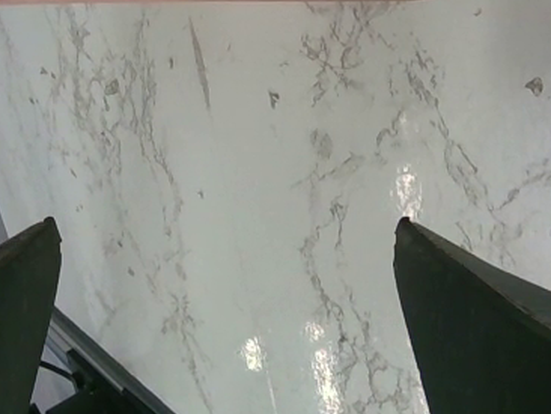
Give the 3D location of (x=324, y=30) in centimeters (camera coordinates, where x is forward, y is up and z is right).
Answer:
(22.8, 6.9, 1.9)

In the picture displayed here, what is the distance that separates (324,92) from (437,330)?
139mm

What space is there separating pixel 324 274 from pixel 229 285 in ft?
0.310

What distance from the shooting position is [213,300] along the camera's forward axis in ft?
1.291

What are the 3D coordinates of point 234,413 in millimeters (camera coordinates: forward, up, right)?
(436, -148, -31)

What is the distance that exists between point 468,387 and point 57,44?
0.411 metres

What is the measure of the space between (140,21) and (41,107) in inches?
8.96

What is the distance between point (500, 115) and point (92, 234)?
0.420 meters

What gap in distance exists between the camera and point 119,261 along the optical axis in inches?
19.78

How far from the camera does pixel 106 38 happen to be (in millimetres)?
370

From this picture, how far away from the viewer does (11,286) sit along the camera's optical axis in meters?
0.113

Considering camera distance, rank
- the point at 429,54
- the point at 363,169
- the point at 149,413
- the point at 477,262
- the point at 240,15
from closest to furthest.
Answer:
the point at 477,262
the point at 429,54
the point at 363,169
the point at 240,15
the point at 149,413

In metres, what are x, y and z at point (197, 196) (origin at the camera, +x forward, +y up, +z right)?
(0.355, 0.007, -0.047)

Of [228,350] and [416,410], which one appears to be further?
[228,350]

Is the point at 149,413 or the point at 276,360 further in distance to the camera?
the point at 149,413

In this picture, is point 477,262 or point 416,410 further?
point 416,410

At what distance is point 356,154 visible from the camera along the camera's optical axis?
0.793 ft

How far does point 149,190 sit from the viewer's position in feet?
1.327

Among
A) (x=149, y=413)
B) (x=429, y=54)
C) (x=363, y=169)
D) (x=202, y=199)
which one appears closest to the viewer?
(x=429, y=54)

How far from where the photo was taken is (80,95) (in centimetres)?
43.3

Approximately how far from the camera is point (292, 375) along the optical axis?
351 millimetres

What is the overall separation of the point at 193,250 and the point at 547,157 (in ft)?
0.821

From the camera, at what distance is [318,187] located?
10.52 inches
